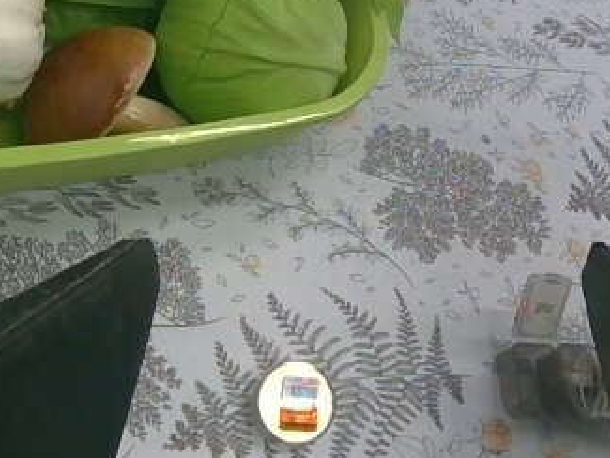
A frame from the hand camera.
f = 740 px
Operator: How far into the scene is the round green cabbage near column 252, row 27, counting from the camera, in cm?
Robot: 33.3cm
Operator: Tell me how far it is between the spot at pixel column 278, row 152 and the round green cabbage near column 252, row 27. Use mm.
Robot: 100mm
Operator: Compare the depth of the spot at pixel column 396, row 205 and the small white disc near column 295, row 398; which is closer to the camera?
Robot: The small white disc near column 295, row 398
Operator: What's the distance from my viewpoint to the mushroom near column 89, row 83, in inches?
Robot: 12.9in
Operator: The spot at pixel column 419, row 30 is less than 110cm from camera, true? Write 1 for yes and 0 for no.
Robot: 1
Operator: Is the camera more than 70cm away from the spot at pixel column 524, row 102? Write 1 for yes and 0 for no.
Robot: 0
